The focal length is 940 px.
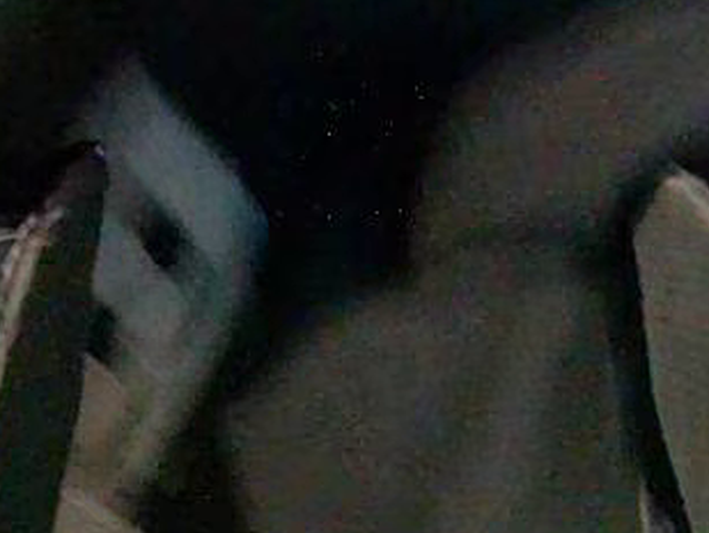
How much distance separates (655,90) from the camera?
9.4 centimetres

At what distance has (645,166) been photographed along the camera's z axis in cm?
9.3

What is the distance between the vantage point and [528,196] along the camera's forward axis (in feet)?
0.33

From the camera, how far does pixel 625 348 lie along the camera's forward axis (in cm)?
10.6

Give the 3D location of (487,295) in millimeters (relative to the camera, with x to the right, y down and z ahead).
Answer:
(14, 3, 106)

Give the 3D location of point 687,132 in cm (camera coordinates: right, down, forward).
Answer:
(3.2, -1.3, 9.3)

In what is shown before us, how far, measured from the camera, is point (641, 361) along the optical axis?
0.10m

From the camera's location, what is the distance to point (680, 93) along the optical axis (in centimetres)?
9.2

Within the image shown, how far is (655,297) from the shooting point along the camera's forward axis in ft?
0.32

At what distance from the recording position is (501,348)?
105 millimetres

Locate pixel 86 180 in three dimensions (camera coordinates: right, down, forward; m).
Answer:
(-0.024, -0.008, 0.081)

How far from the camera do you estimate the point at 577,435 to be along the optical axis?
0.10m
